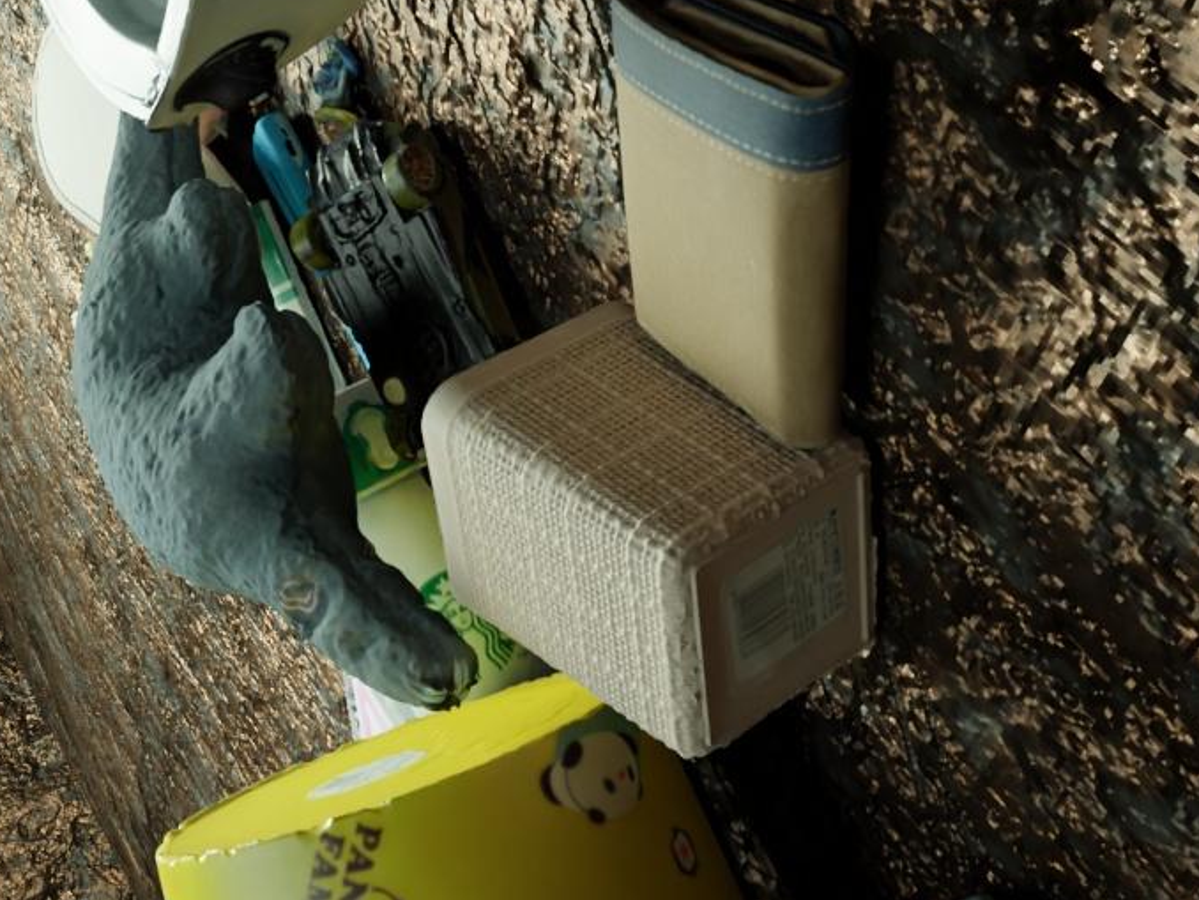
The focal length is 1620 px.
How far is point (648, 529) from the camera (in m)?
0.45
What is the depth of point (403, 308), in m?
0.61
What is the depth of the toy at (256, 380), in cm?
65.1
